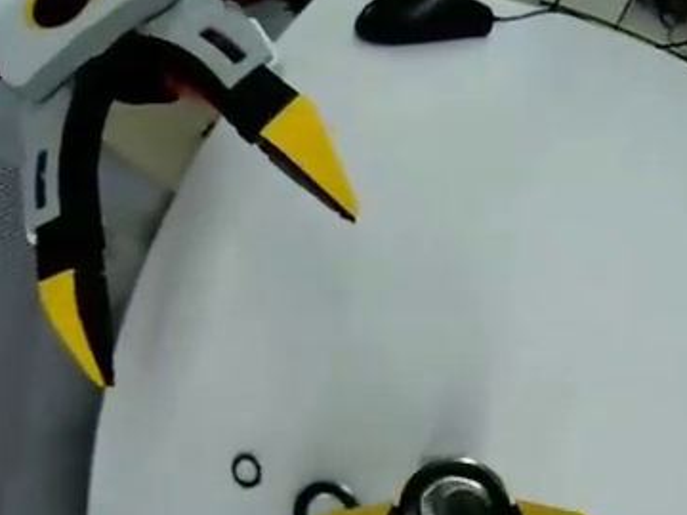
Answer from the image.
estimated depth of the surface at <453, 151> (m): 0.24
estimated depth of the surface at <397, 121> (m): 0.26
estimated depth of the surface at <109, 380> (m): 0.15
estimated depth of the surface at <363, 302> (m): 0.21
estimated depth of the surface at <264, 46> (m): 0.14
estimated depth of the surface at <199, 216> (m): 0.26
